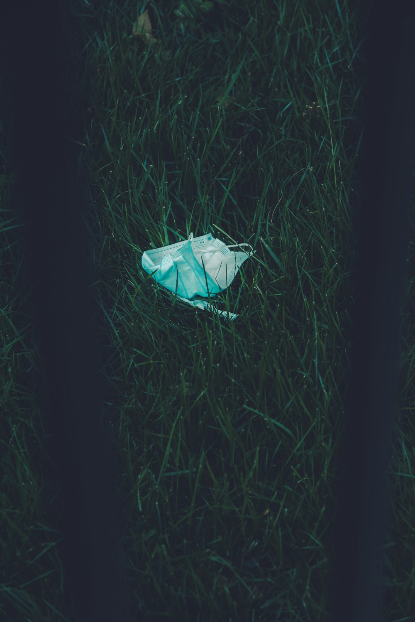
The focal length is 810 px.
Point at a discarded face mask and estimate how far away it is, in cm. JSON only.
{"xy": [196, 268], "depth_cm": 123.3}
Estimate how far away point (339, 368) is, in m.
1.097
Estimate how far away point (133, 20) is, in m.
1.484
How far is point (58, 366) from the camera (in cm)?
77.4
